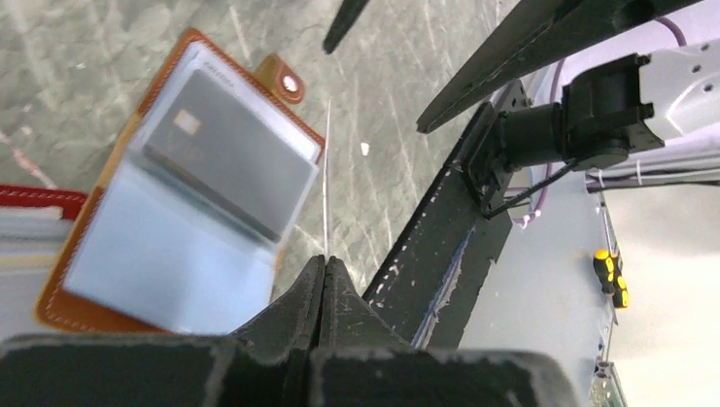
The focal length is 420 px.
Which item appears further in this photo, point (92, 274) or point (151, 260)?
point (151, 260)

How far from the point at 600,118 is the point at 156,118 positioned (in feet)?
1.17

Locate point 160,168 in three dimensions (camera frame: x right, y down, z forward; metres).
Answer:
(-0.091, -0.016, 0.188)

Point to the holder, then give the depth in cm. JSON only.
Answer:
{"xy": [81, 292], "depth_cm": 14.3}

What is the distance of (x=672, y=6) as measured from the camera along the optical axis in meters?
0.11

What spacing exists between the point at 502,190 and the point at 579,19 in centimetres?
34.5

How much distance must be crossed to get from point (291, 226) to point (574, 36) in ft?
0.54

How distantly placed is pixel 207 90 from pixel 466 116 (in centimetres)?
29.6

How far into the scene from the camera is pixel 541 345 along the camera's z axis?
1.730 ft

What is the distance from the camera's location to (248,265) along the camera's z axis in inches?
8.42

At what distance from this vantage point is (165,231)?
0.594 feet

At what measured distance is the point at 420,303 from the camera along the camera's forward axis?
13.51 inches

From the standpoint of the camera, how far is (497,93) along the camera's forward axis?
19.49 inches

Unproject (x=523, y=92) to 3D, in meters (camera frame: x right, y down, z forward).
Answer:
(0.203, -0.138, 0.533)

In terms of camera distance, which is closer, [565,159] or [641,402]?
[565,159]

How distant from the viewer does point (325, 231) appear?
0.902 feet

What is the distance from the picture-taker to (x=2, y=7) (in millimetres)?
160

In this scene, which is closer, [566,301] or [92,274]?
[92,274]
